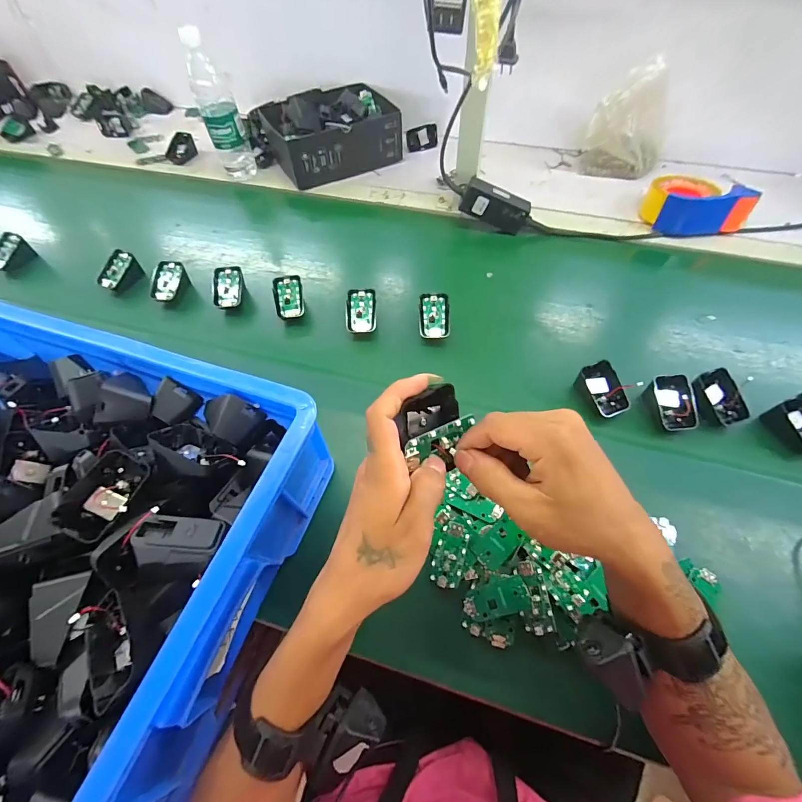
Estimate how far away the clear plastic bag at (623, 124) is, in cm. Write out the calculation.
Edge pixels: (656, 56), (635, 179)
Physical size ~ 22.9 cm
Size in pixels = sqrt((656 - 635)**2 + (179 - 56)**2) = 125 px
Focal length ~ 380 px
Distance = focal length * physical size / size in pixels = 380 * 22.9 / 125 = 69.6 cm
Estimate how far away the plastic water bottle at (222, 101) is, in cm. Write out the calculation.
Edge pixels: (185, 24), (245, 179)
Physical size ~ 31.1 cm
Size in pixels = sqrt((245 - 185)**2 + (179 - 24)**2) = 166 px
Distance = focal length * physical size / size in pixels = 380 * 31.1 / 166 = 71.2 cm
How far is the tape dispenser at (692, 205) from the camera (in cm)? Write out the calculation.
Edge pixels: (642, 200), (748, 217)
Physical size ~ 18.6 cm
Size in pixels = sqrt((748 - 642)**2 + (217 - 200)**2) = 107 px
Distance = focal length * physical size / size in pixels = 380 * 18.6 / 107 = 66.1 cm
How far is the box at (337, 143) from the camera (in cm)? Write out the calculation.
Edge pixels: (271, 153), (401, 113)
Physical size ~ 28.3 cm
Size in pixels = sqrt((401 - 271)**2 + (153 - 113)**2) = 136 px
Distance = focal length * physical size / size in pixels = 380 * 28.3 / 136 = 79.1 cm
